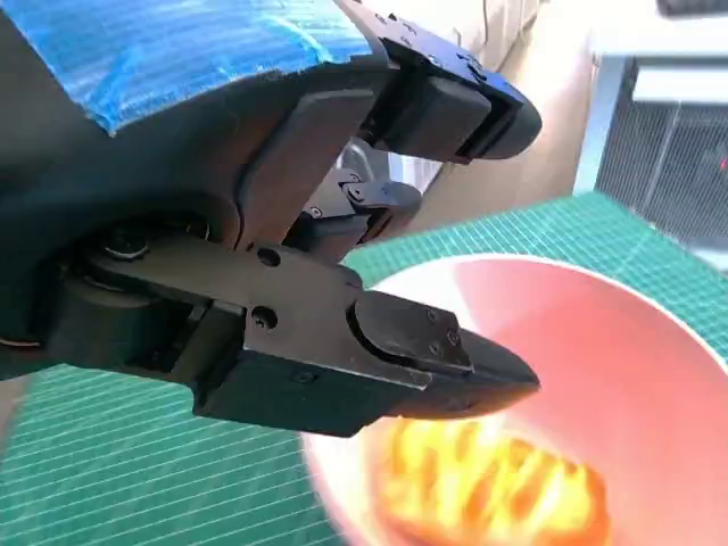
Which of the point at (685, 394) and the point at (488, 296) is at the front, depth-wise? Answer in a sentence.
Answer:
Weighing the point at (685, 394) against the point at (488, 296) for camera distance, the nearer is the point at (685, 394).
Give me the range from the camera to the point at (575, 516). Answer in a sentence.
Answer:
The point at (575, 516) sits 210 mm from the camera.
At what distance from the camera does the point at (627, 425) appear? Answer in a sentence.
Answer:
The point at (627, 425) has a depth from the camera of 254 mm.
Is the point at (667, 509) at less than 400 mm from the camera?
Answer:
yep
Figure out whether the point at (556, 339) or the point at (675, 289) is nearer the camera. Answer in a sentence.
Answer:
Between the point at (675, 289) and the point at (556, 339), the one that comes first in depth is the point at (556, 339).
